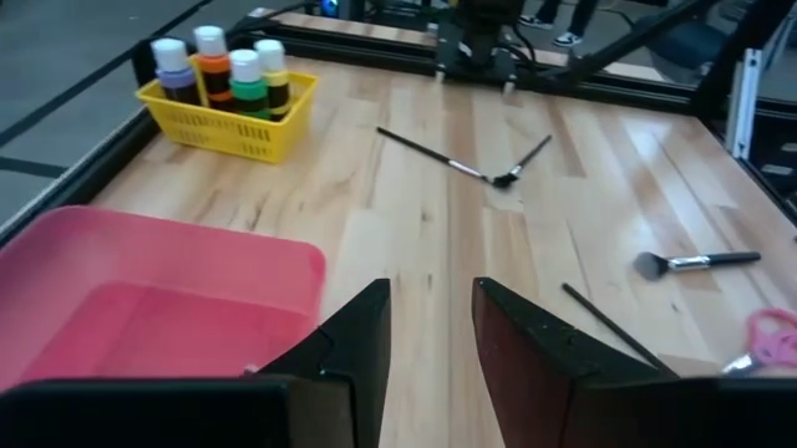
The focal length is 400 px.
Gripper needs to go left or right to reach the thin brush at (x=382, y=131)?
left
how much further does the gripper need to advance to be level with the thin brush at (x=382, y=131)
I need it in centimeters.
41
